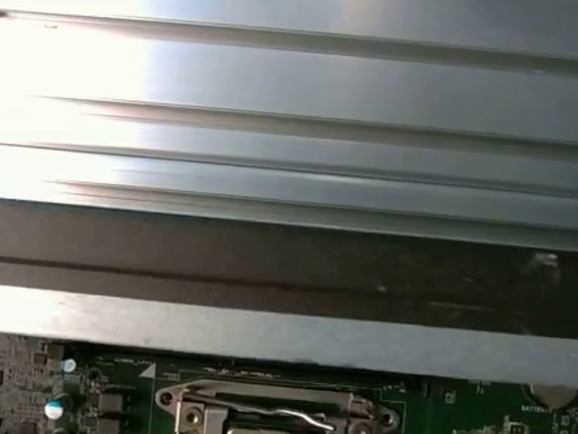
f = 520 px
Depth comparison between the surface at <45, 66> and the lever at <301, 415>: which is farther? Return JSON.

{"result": "surface at <45, 66>"}

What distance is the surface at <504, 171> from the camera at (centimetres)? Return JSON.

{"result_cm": 24.9}

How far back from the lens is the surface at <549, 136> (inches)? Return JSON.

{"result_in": 9.7}

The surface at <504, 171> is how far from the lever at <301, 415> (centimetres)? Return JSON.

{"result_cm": 14.8}

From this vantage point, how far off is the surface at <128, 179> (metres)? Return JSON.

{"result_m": 0.257}

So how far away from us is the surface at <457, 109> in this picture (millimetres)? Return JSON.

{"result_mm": 248}

